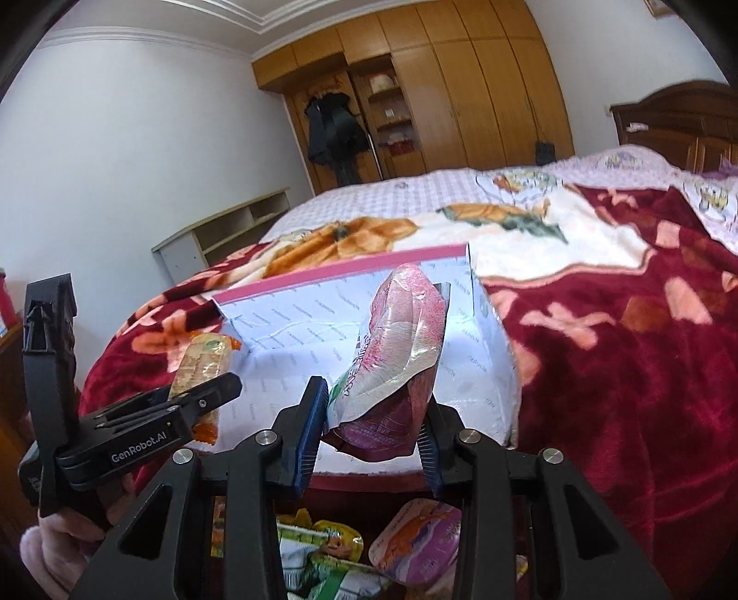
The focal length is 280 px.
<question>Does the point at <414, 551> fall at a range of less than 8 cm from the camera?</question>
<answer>no</answer>
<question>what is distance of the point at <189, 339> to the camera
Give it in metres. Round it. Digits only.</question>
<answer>0.42</answer>
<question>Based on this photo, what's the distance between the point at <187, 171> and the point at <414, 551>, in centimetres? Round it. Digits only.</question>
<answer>221</answer>
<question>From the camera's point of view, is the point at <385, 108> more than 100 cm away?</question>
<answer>yes</answer>
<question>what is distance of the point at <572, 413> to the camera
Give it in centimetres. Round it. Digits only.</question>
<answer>15</answer>
